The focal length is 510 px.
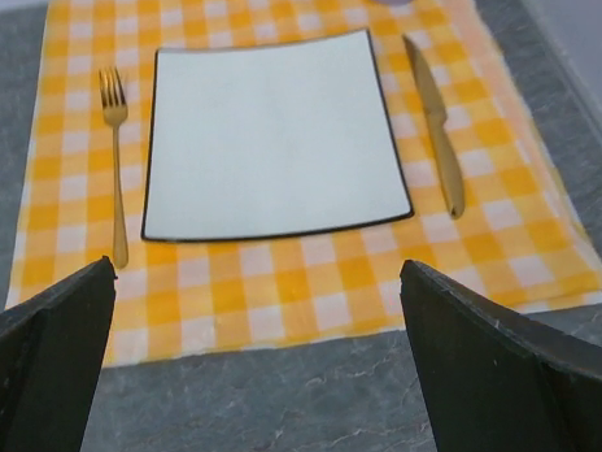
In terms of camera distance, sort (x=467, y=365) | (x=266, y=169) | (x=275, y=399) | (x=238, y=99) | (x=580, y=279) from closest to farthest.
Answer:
(x=467, y=365) < (x=275, y=399) < (x=580, y=279) < (x=266, y=169) < (x=238, y=99)

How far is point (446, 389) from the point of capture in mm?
117

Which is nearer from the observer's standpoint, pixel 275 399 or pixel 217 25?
pixel 275 399

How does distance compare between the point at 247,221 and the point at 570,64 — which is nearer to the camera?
the point at 247,221

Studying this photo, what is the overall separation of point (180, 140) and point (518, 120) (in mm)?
303

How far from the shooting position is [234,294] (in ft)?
1.274

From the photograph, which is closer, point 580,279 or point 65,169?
point 580,279

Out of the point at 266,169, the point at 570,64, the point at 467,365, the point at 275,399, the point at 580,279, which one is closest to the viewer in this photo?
the point at 467,365

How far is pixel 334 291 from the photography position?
15.32 inches

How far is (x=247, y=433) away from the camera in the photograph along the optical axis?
13.73 inches

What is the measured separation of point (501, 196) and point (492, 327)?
0.355 metres

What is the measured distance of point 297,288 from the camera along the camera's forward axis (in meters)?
0.390

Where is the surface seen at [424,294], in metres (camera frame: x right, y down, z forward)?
(0.031, 0.017, 0.131)

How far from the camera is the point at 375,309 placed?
381 millimetres

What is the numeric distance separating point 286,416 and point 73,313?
26.5cm

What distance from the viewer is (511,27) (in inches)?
20.84

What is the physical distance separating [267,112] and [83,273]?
35.4cm

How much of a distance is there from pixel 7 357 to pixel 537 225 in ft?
1.324

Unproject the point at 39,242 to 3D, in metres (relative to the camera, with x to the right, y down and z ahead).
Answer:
(-0.221, 0.014, 0.412)

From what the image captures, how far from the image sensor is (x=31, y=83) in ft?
1.666

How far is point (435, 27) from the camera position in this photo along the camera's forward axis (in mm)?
524

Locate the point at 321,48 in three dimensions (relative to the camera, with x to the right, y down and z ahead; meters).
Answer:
(0.020, -0.175, 0.495)

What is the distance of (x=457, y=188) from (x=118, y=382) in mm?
307
